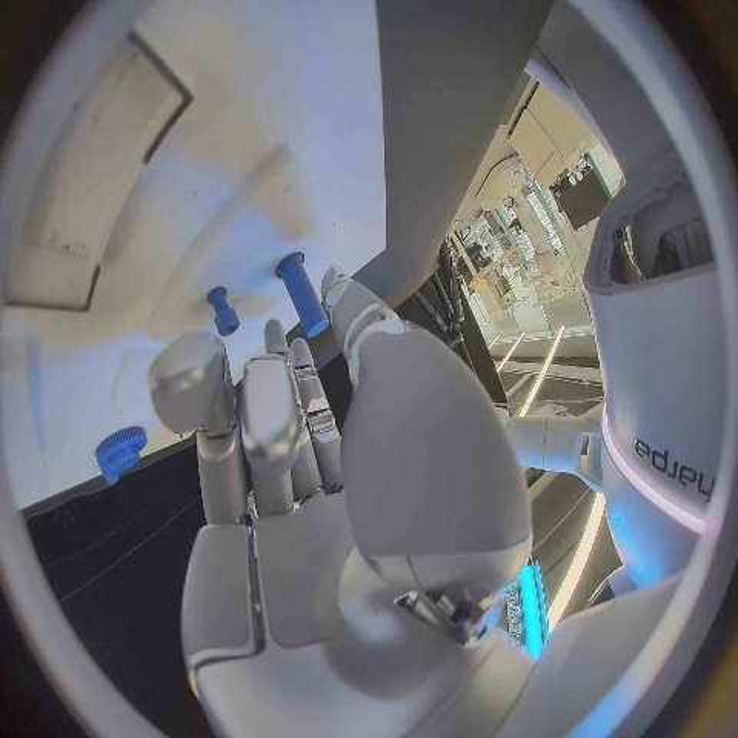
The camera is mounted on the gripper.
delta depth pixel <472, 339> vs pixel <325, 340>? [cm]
85.5cm

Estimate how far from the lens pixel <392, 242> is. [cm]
22.3cm

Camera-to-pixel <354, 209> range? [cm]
13.3cm

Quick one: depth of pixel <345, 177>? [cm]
10.2cm

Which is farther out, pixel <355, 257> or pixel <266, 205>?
Pixel <355, 257>

